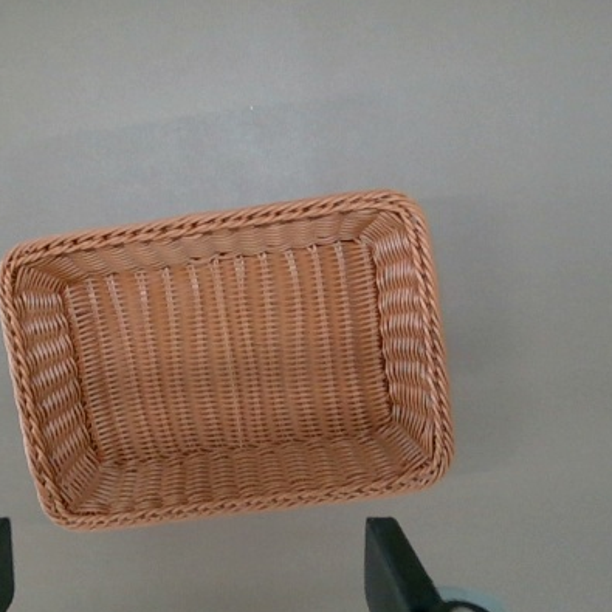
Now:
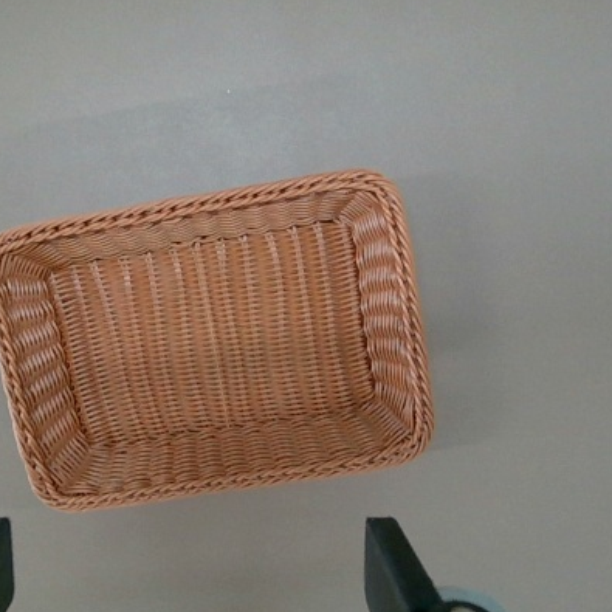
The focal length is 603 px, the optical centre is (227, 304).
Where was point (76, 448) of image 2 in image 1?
[87, 466]
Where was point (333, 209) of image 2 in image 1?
[355, 229]
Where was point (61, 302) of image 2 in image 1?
[75, 316]
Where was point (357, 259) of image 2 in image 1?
[377, 280]
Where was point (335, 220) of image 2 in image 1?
[356, 240]
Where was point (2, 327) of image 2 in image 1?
[16, 340]
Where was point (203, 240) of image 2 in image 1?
[222, 257]
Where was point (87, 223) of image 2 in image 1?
[106, 237]
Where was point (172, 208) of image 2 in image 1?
[193, 224]
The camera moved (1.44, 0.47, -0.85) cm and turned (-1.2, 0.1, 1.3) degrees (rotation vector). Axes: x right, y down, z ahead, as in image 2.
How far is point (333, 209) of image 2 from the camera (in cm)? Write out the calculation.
In image 1: (355, 229)
Lens distortion: small
With the camera's turn undone = (355, 229) rotated by (1.2, -0.1, -1.3) degrees = (352, 213)
Parallax in x = 352 - 333 = 19 px
Pixels from centre = 352 - 227 = 125 px
Depth = (focal length · move right - pixels from centre · move ahead) / parallax = (603 · 1.44 - 125 · (-0.85)) / 19 = (868.32 - (-106.25)) / 19 = 974.57 / 19 = 51.3 cm
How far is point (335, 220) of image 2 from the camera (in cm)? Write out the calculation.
In image 1: (356, 240)
Lens distortion: small
With the camera's turn undone = (356, 240) rotated by (1.2, -0.1, -1.3) degrees = (354, 224)
Parallax in x = 354 - 335 = 19 px
Pixels from centre = 354 - 227 = 127 px
Depth = (focal length · move right - pixels from centre · move ahead) / parallax = (603 · 1.44 - 127 · (-0.85)) / 19 = (868.32 - (-107.95)) / 19 = 976.27 / 19 = 51.4 cm
